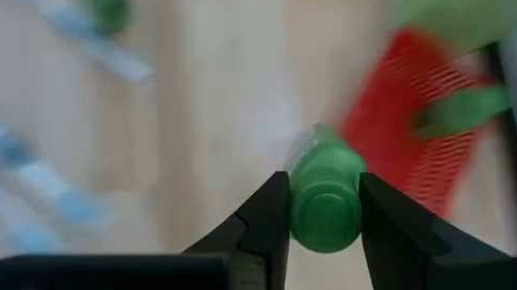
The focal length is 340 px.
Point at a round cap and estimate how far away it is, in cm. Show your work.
Location: (326, 200)
Edge pixels: (324, 252), (327, 173)
Apparent span = sqrt((327 - 324)**2 + (252 - 173)**2) = 79 px
True span ~ 2.2 cm
Depth = focal length * true span / apparent span = 340 * 2.2 / 79 = 9.5 cm
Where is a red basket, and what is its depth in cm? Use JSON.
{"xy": [420, 165], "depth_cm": 33.5}
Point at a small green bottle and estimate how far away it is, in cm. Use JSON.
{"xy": [326, 167], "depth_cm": 10.3}
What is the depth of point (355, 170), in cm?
10.4
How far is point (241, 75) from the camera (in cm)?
32.2
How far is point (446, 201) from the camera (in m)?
0.292
